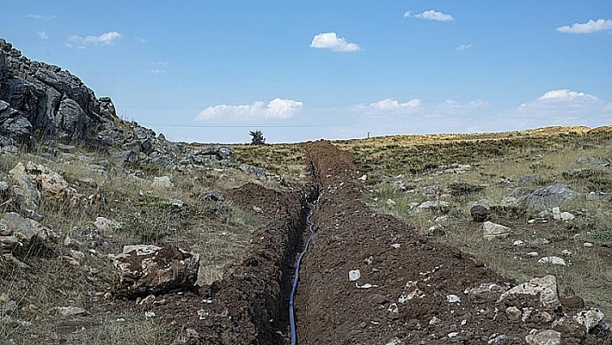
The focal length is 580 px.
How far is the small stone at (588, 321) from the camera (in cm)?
485.5
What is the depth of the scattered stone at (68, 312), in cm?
598.4
